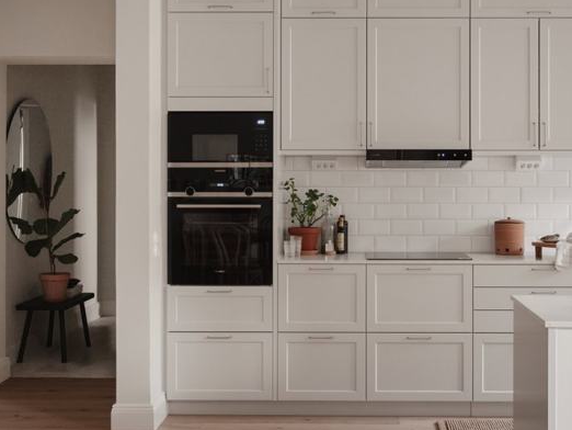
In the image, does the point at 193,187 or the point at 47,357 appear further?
the point at 47,357

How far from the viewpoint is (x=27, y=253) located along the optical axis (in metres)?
6.36

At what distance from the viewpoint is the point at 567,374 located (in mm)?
2555

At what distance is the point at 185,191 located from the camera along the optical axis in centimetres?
477

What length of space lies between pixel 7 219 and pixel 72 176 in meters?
1.28

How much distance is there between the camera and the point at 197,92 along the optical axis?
477 cm

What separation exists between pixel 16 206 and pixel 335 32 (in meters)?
3.10

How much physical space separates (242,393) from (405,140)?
1836 mm

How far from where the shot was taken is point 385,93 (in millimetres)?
4872

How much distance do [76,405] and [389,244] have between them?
7.50ft

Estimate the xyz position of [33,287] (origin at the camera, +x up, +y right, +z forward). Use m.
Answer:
(-0.61, -2.12, 6.75)

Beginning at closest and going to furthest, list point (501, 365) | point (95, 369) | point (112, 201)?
point (501, 365), point (95, 369), point (112, 201)

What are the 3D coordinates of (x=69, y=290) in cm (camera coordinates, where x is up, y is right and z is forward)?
(-63, -181, 672)

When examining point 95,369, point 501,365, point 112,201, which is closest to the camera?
point 501,365

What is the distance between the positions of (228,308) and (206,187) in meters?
0.74

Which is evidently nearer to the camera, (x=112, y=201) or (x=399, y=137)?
(x=399, y=137)

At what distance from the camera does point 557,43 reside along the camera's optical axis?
15.8ft

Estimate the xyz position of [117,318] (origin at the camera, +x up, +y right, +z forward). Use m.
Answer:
(-0.59, -0.95, 4.52)

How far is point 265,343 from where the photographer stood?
15.7 feet

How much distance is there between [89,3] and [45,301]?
7.72 ft

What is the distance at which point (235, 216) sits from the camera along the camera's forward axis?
4767mm

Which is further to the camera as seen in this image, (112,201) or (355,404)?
(112,201)

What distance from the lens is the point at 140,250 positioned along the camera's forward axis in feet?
14.9
